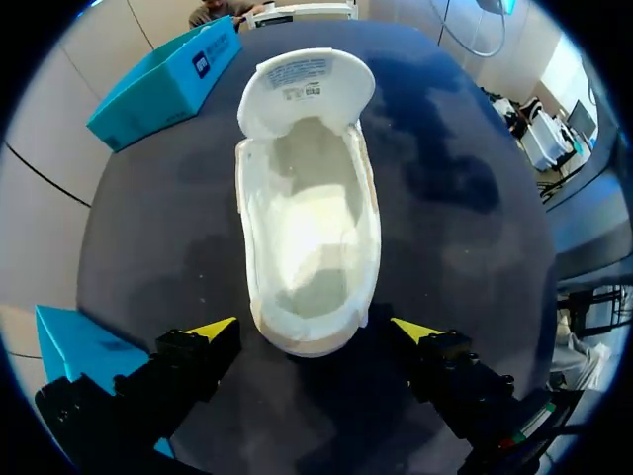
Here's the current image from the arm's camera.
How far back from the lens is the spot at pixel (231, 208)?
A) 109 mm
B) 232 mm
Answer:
B
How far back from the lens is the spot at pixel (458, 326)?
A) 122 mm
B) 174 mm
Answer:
B
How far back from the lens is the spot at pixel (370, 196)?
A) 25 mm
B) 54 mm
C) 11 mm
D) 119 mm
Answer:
D
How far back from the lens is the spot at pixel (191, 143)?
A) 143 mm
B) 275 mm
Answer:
B
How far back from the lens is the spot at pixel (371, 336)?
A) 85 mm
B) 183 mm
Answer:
B
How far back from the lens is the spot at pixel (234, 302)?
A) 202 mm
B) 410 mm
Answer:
A
